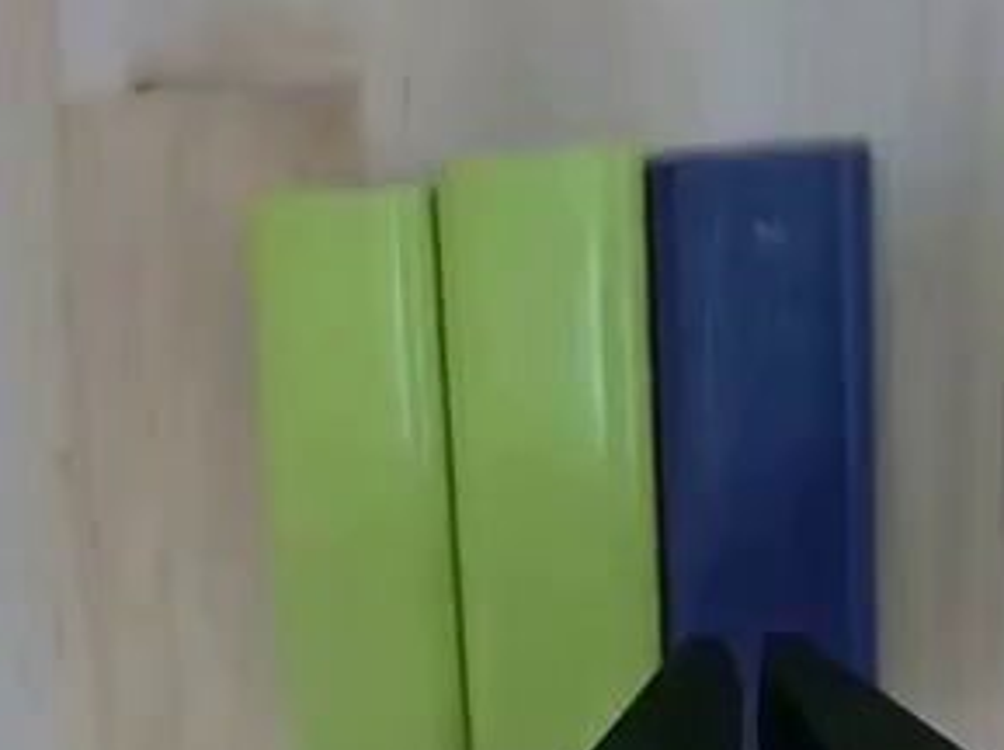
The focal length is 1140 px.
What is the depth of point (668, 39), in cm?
13.7
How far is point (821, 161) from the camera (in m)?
0.123
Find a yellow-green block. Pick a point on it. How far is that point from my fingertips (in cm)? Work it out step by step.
Where the fingertips would meet: at (766, 694), depth ≈ 10.9 cm
Yellow-green block: at (543, 234), depth ≈ 13.0 cm
Ahead = object depth - fingertip depth = 13.0 - 10.9 = 2.1 cm
Right of the fingertips ≈ -2.4 cm
Down from the fingertips ≈ -4.9 cm
Distance = √(ahead² + right² + down²) = √(2.1² + (-2.4)² + (-4.9)²) = 5.8 cm
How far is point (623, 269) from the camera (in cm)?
12.9
